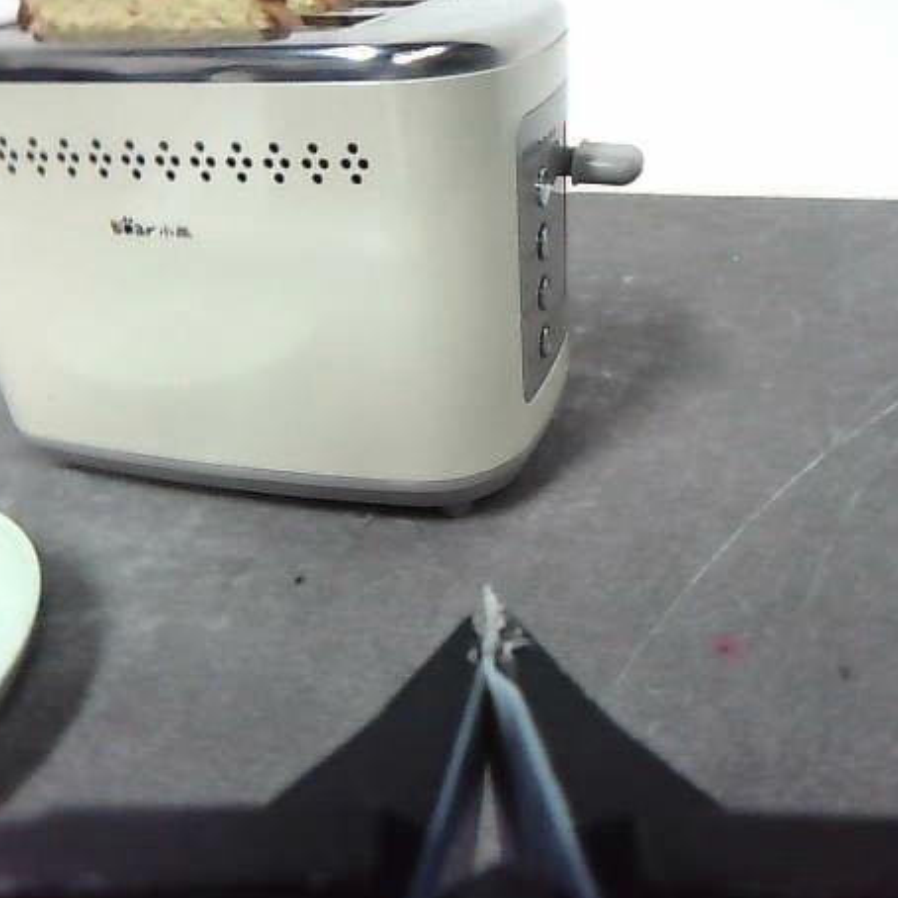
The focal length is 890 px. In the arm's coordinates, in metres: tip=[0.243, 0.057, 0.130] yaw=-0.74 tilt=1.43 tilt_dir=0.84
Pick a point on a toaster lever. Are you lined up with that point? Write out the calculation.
Toaster lever: pixel (596, 163)
Spot straight below the gripper: below the picture
Error right in the picture: about 0.042 m
Error up in the picture: about 0.263 m
Picture right, in the arm's axes = (cos(yaw), sin(yaw)) = (cos(-0.74), sin(-0.74)) = (0.738, -0.674)
Picture up, in the arm's axes = (-sin(yaw), cos(yaw)) = (0.674, 0.738)
Move = error right * picture right + error up * picture up = 0.042 * (0.738, -0.674) + 0.263 * (0.674, 0.738) = (0.208, 0.166) m
Target = tip + move = (0.243, 0.057) + (0.208, 0.166) = (0.451, 0.223) m
Distance to move = sqrt(0.208^2 + 0.166^2) = 0.266 m
Lined up (within 0.02 m)? 0.266 >= 0.02, so no
